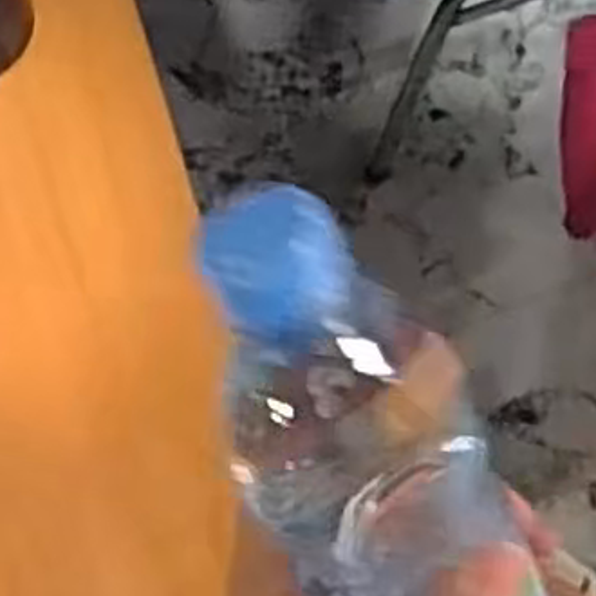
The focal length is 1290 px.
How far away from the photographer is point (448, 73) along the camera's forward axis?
1791 mm

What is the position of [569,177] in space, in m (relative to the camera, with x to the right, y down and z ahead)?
(0.379, -0.167, 1.793)

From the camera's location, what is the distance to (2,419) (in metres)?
0.860

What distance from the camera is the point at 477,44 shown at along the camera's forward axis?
6.156 feet

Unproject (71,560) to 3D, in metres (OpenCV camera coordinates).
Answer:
(-0.146, 0.169, 0.827)

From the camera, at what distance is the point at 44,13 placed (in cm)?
94.4

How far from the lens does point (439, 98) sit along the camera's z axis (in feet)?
5.835

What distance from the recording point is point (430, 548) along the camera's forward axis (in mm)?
342

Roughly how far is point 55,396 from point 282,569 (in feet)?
1.693

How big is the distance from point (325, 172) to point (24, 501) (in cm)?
106.7

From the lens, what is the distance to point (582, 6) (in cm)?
192.9

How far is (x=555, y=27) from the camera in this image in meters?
1.854

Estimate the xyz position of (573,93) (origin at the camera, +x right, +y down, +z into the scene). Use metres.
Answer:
(0.387, -0.288, 1.812)

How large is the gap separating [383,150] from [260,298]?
1.445m

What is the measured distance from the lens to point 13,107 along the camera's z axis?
92.5 cm
